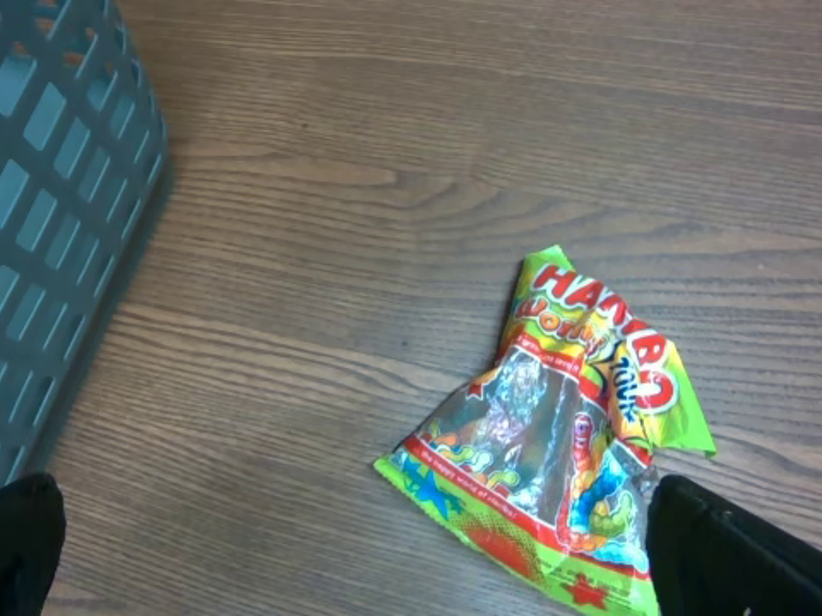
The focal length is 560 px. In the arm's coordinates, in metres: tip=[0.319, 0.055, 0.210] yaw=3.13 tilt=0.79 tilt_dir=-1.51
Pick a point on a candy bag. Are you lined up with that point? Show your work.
Candy bag: at (523, 464)
Where the gripper would land if it went straight down: (376, 505)
Gap right in the picture ≈ 0.071 m
Gap up in the picture ≈ 0.018 m
Picture right, in the arm's axes = (cos(yaw), sin(yaw)) = (cos(3.13), sin(3.13)) = (-1.000, 0.012)
Picture up, in the arm's axes = (-sin(yaw), cos(yaw)) = (-0.012, -1.000)
Move = gap right × picture right + gap up × picture up = 0.071 × (-1.000, 0.012) + 0.018 × (-0.012, -1.000) = (-0.071, -0.017) m
New position = tip + move = (0.319, 0.055) + (-0.071, -0.017) = (0.248, 0.038) m
Length of the move = √((-0.071)² + (-0.017)²) = 0.073 m
Lined up (within 0.02 m)? 0.073 ≥ 0.02, so no
